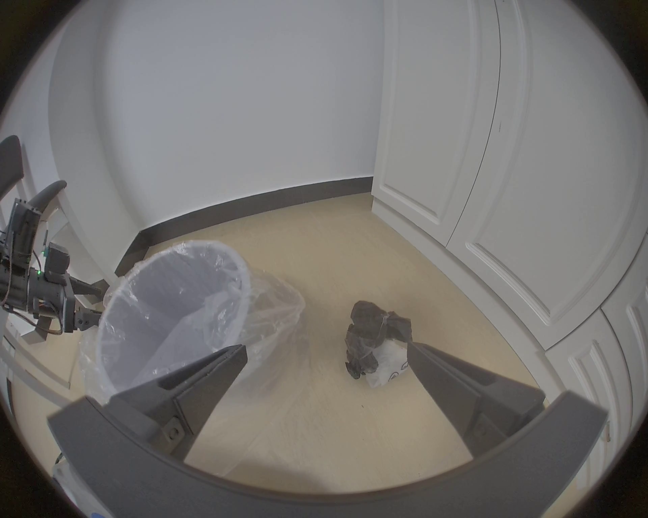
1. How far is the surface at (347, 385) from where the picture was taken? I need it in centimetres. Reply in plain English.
In this image, the depth of the surface at (347, 385) is roughly 29.3 cm.
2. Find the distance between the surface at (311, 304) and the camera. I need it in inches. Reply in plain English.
The estimated depth of the surface at (311, 304) from the camera is 17.0 in.
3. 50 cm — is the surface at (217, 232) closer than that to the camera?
No
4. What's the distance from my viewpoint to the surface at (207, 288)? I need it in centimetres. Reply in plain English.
The z-distance from the camera to the surface at (207, 288) is 26.9 cm.
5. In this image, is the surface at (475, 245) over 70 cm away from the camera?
No
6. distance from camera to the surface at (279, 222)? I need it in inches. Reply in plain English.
The surface at (279, 222) has a depth from the camera of 28.5 in.
